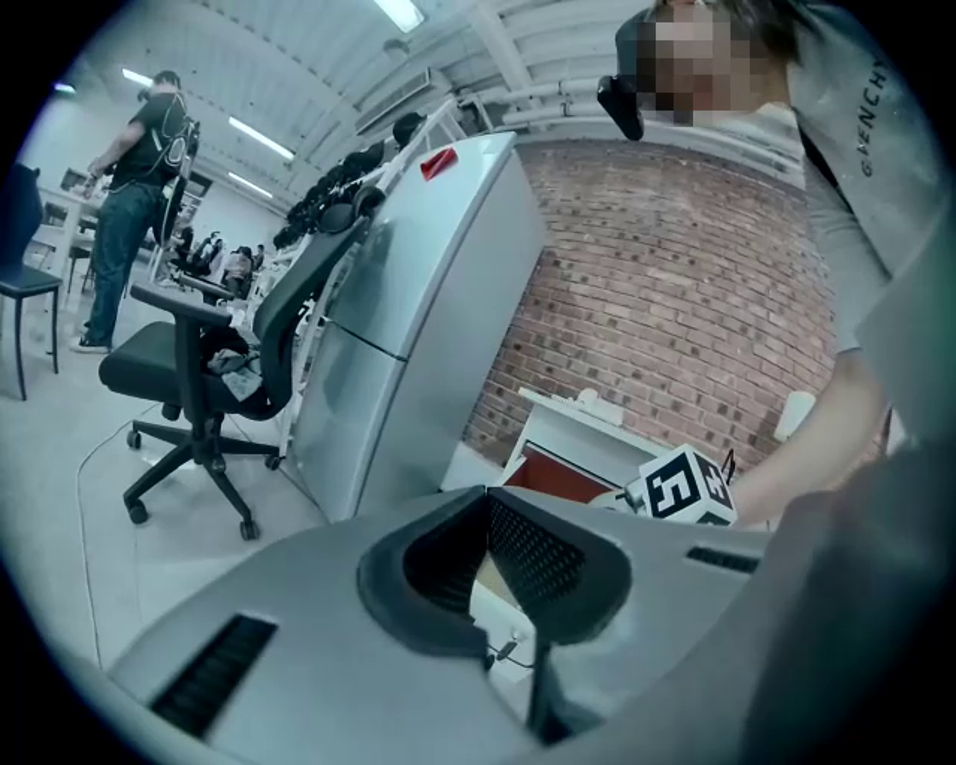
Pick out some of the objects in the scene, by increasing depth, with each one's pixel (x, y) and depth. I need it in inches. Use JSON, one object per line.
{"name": "white table", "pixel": [613, 454], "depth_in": 13.5}
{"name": "white refrigerator", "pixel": [418, 323], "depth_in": 22.9}

